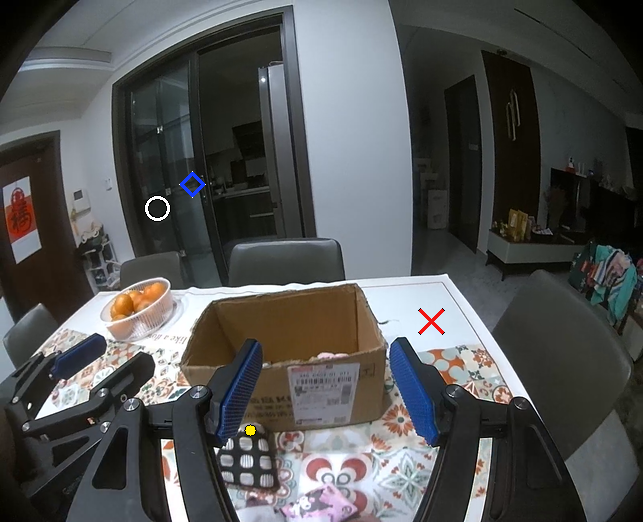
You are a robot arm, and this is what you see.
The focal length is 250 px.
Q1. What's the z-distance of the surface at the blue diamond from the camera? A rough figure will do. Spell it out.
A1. One thousand four hundred eighty-three millimetres.

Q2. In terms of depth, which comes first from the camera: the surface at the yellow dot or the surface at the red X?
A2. The surface at the yellow dot.

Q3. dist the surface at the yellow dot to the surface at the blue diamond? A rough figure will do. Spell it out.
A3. One thousand seven hundred eleven millimetres.

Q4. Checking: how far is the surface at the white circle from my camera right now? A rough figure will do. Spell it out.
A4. One thousand five hundred sixty-seven millimetres.

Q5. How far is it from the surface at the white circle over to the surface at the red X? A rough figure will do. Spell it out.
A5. One thousand nine hundred eighty-one millimetres.

